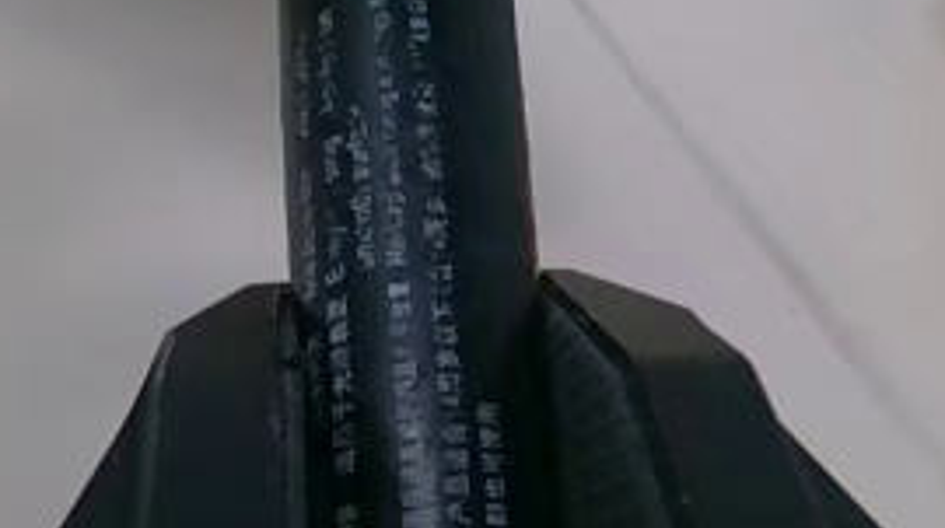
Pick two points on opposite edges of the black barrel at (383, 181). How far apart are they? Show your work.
Actual size ≈ 1.6 cm
Endpoints: (290, 189), (527, 169)
Size in pixels = √((527 − 290)² + (189 − 169)²) = 238 px
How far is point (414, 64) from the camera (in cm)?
9.5
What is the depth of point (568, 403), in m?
0.084
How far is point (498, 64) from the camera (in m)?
0.098
